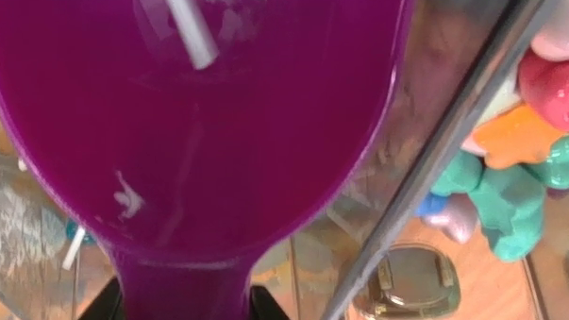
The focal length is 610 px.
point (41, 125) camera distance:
9.6 cm.
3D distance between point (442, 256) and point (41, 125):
16.2 cm.
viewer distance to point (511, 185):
18.5 cm.
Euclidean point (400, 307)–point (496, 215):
4.7 cm.
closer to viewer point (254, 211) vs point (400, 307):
Point (254, 211).
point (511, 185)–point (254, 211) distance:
10.8 cm.
